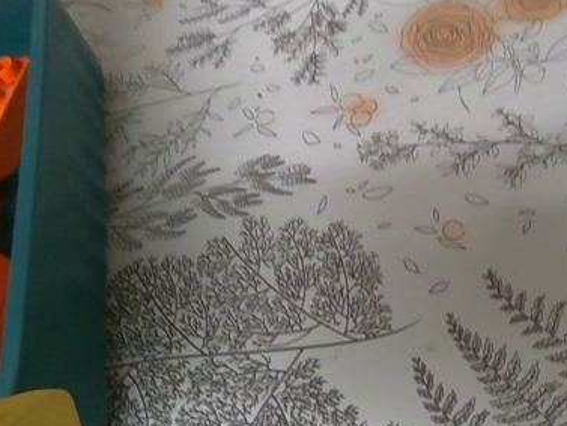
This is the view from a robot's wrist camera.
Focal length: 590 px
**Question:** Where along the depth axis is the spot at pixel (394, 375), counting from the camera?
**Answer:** 18.4 centimetres.

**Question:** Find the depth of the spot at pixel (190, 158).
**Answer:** 25.0 centimetres.

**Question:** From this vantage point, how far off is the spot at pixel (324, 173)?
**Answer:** 22.7 centimetres.

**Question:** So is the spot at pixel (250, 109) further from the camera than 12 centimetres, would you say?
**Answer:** Yes.

